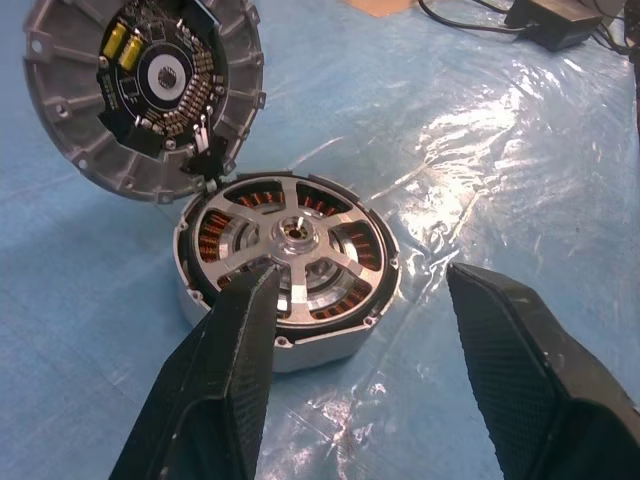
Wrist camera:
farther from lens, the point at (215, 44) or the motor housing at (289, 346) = point at (215, 44)
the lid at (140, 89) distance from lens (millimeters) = 136
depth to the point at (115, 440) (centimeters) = 12.3
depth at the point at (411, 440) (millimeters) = 149
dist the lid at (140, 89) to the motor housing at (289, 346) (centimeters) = 10.4
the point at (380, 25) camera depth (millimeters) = 473
